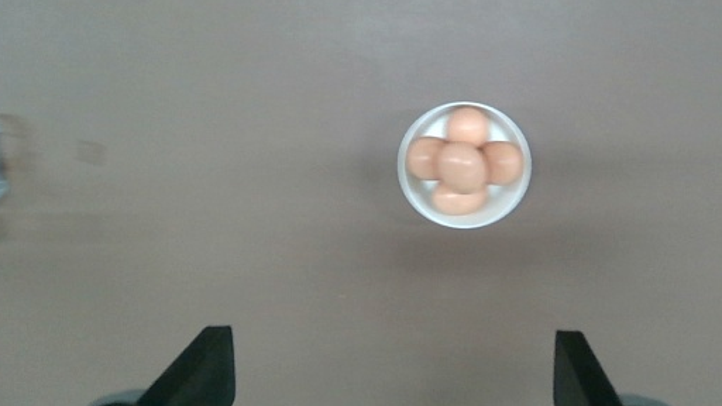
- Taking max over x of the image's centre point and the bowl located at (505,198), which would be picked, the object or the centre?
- the object
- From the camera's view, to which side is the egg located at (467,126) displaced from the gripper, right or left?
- right
